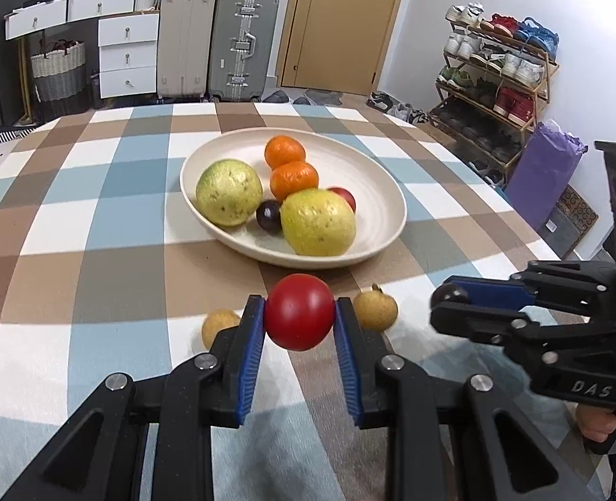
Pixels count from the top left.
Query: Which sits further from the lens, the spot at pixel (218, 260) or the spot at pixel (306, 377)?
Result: the spot at pixel (218, 260)
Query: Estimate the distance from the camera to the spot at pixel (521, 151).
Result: 1409mm
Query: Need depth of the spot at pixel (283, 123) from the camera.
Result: 462mm
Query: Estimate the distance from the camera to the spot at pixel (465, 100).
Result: 1630mm
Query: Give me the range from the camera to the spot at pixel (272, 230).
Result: 255mm
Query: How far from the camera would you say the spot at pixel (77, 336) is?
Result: 154mm
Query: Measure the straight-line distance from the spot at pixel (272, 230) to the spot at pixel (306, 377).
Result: 127mm
